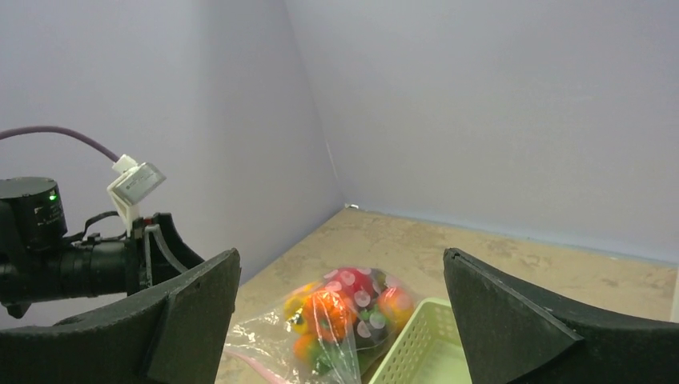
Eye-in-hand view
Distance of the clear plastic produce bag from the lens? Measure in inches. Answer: 19.7
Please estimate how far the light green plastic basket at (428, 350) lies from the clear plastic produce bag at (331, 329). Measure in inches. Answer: 6.7
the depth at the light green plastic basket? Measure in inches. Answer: 21.7
